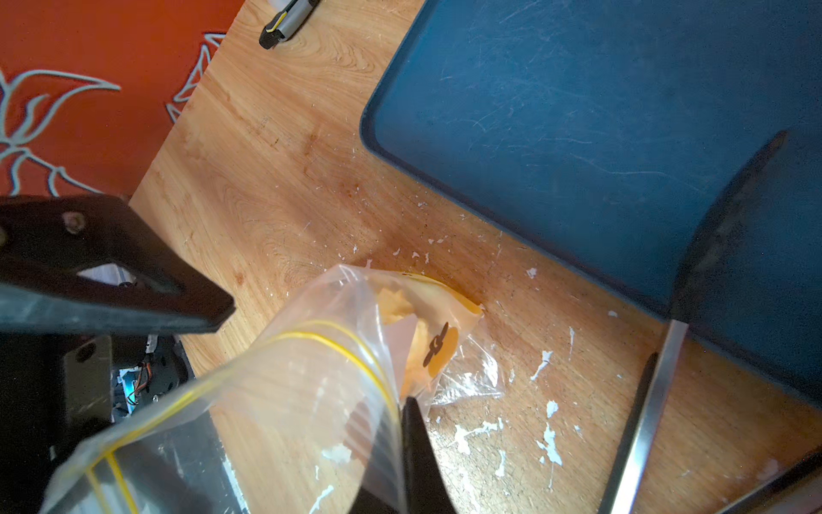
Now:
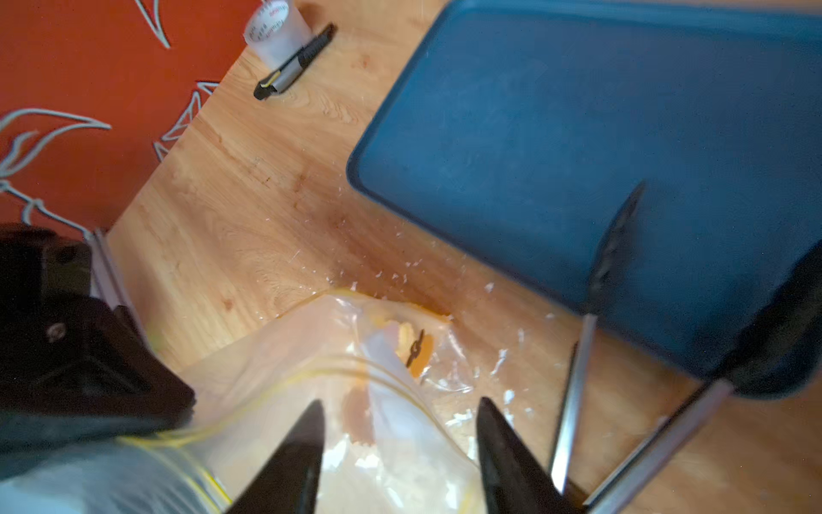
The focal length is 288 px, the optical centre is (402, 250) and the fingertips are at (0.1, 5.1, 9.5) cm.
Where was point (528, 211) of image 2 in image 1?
[591, 175]
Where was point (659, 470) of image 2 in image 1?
out of view
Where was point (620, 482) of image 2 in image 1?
out of view
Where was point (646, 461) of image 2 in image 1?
out of view
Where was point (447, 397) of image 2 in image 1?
[474, 401]
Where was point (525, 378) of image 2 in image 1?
[574, 389]
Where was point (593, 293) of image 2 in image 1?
[686, 292]
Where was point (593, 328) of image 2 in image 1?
[680, 340]
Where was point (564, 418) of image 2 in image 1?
[631, 449]
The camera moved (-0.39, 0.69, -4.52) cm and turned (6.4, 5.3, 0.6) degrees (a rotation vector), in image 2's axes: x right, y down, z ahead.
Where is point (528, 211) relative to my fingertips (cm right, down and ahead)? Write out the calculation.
Match in image 1: (591, 175)
Lens distortion: small
Without the rotation = (591, 175) rotated by (-6.4, -5.3, -0.6) degrees = (551, 210)
Disparity in x = 551 - 528 = 23 px
Pixels from centre = 551 - 402 = 149 px
Depth = (focal length * move right - pixels from centre * move ahead) / disparity = (288 * (-0.39) - 149 * (-4.52)) / 23 = (-112.32 - (-673.48)) / 23 = 561.16 / 23 = 24.4 cm
Right of the camera ~ 10.7 cm
Down from the camera ~ -3.1 cm
Offset = (right, down, depth) - fingertips = (10.7, -3.1, 24.4) - (0.1, 5.1, 9.5) = (10.6, -8.2, 14.9) cm
Would the fingertips close on that exact spot? no
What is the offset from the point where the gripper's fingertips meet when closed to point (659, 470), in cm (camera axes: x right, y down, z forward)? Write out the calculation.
Match in image 1: out of view, so can't triangulate
Depth by eye ~ 16.9 cm
Right of the camera ~ 15.1 cm
Down from the camera ~ 12.0 cm
Offset = (right, down, depth) - fingertips = (15.1, 12.0, 16.9) - (0.1, 5.1, 9.5) = (15.0, 6.9, 7.4) cm
Would the fingertips close on that exact spot? no
